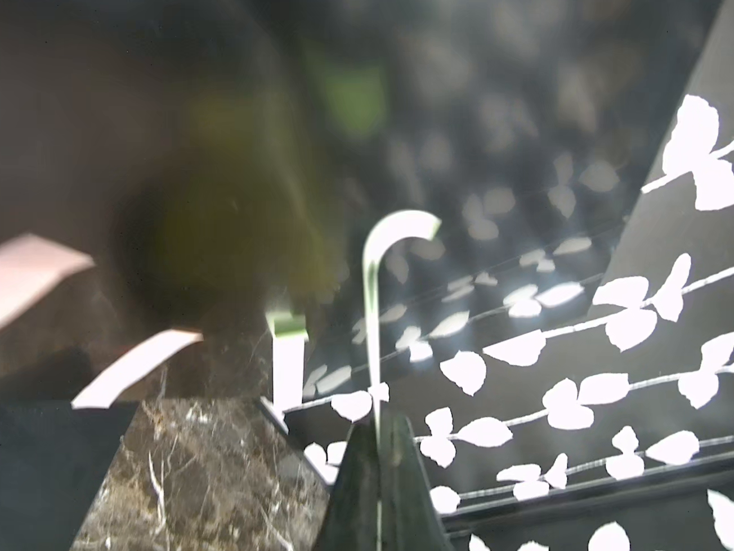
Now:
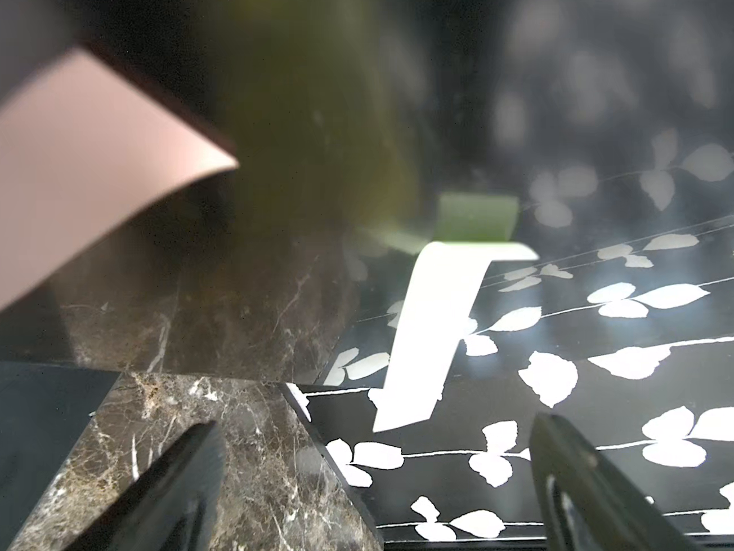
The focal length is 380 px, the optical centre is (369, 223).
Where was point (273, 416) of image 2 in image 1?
[254, 429]
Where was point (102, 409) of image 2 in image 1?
[127, 434]
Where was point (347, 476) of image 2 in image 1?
[323, 474]
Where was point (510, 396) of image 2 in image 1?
[439, 390]
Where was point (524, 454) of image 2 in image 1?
[459, 435]
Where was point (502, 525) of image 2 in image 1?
[458, 497]
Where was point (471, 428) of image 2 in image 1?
[416, 418]
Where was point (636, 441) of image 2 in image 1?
[539, 411]
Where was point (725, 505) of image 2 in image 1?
[619, 452]
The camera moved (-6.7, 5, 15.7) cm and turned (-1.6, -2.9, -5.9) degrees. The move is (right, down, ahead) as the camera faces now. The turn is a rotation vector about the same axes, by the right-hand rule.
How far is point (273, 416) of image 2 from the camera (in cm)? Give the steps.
Match in image 1: (254, 429)
Lens distortion: small, but non-square pixels can throw off triangulation
Estimated depth: about 51.8 cm
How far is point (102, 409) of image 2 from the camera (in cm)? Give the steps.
Match in image 1: (127, 434)
Lens distortion: small, but non-square pixels can throw off triangulation
Estimated depth: about 30.8 cm
